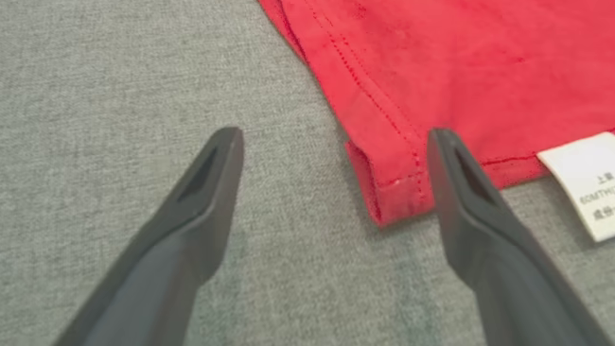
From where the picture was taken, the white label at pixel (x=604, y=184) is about 13.0 cm away.
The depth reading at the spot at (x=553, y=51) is 16.2 cm.
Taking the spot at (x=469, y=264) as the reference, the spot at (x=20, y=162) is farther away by 5.6 cm.
